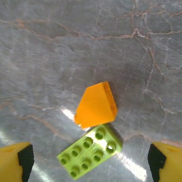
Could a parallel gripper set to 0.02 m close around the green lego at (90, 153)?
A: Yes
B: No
B: No
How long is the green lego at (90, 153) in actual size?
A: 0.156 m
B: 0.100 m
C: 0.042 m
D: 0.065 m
D: 0.065 m
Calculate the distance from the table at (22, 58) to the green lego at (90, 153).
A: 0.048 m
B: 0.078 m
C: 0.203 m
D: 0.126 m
D: 0.126 m
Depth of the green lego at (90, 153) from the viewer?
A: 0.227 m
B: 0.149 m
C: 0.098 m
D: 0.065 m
B: 0.149 m
